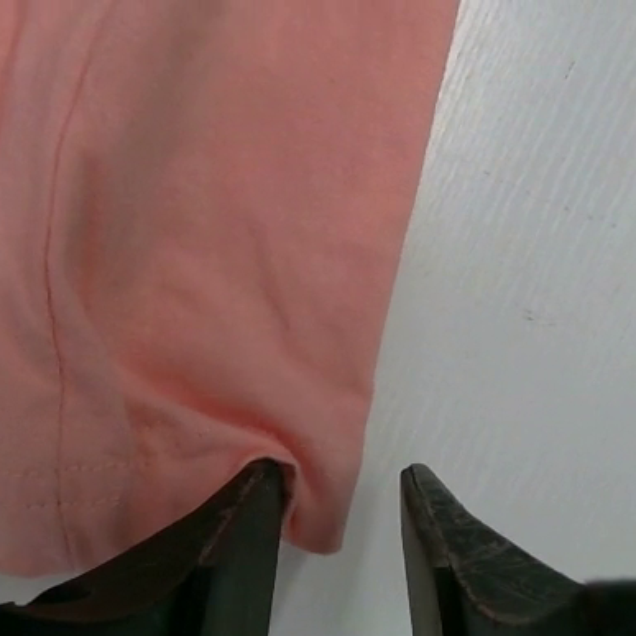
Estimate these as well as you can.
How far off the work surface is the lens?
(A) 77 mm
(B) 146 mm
B
